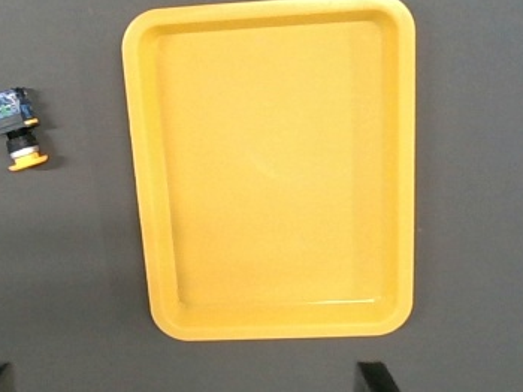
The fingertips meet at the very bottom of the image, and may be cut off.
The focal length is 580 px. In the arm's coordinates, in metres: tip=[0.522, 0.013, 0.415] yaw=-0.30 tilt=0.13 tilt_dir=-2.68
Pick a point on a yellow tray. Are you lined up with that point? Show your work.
Yellow tray: pixel (272, 108)
Where the gripper would land: (236, 151)
Error right in the image ~ 0.035 m
Error up in the image ~ 0.043 m
Image right, in the arm's axes = (cos(yaw), sin(yaw)) = (cos(-0.30), sin(-0.30)) = (0.955, -0.296)
Image up, in the arm's axes = (-sin(yaw), cos(yaw)) = (0.296, 0.955)
Move = error right * image right + error up * image up = 0.035 * (0.955, -0.296) + 0.043 * (0.296, 0.955) = (0.046, 0.031) m
New position = tip + move = (0.522, 0.013) + (0.046, 0.031) = (0.568, 0.044) m
Length of the move = sqrt(0.046**2 + 0.031**2) = 0.055 m
Lined up (within 0.02 m)? 0.055 >= 0.02, so no
